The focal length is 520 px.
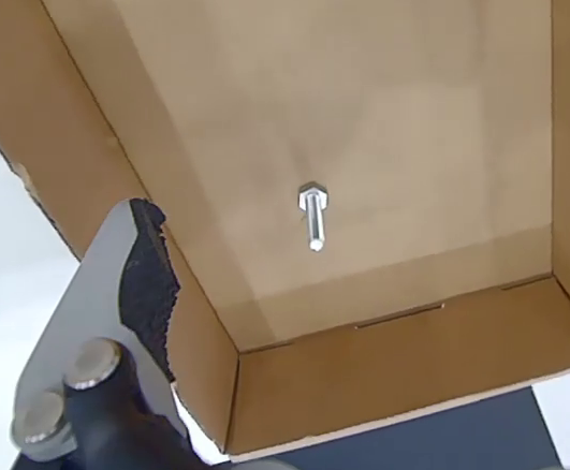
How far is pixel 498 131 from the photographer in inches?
9.47

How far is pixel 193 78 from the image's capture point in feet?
0.76

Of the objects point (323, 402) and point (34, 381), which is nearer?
point (34, 381)

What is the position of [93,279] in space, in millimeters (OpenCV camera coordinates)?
(-34, 7, 108)

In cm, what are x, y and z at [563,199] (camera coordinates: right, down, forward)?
(14.5, -1.7, 25.5)

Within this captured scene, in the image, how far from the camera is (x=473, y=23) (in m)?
0.21

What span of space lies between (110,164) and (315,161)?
86 millimetres

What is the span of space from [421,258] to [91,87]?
0.18 m

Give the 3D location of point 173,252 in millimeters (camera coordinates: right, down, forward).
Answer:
(-55, 7, 281)

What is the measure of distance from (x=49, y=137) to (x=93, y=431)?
150 mm

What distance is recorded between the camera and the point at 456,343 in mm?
298

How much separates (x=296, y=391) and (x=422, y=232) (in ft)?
0.37

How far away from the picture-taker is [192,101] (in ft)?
0.78

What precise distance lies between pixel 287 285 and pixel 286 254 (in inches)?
0.91

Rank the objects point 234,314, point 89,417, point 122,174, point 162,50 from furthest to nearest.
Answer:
1. point 234,314
2. point 122,174
3. point 162,50
4. point 89,417

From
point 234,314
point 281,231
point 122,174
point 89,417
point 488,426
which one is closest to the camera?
point 89,417

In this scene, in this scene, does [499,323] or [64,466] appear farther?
[499,323]

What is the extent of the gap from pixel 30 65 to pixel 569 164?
23.0 cm

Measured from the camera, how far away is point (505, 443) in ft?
2.76

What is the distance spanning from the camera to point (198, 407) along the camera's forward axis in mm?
281

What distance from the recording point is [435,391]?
283 mm

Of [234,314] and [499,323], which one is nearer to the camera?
[499,323]

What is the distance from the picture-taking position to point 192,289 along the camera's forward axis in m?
0.30
